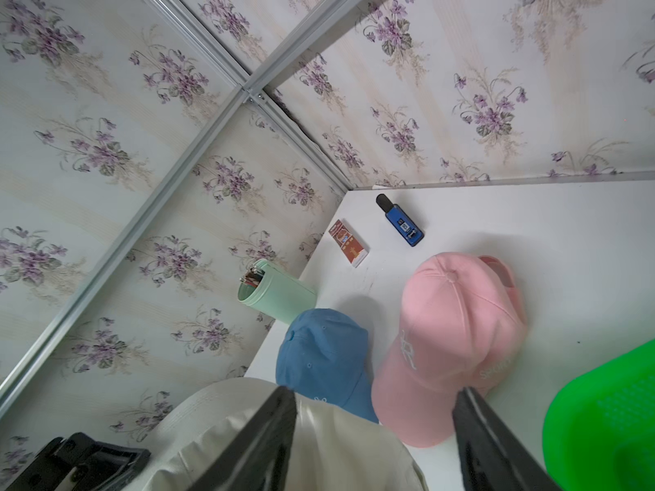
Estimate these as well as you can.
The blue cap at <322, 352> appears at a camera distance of 47 centimeters.
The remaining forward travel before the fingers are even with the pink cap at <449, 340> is 20 centimeters.
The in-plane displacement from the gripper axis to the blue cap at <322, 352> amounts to 8 centimeters left and 28 centimeters down.
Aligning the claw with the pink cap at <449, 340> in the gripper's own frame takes 10 centimeters right and 17 centimeters down.
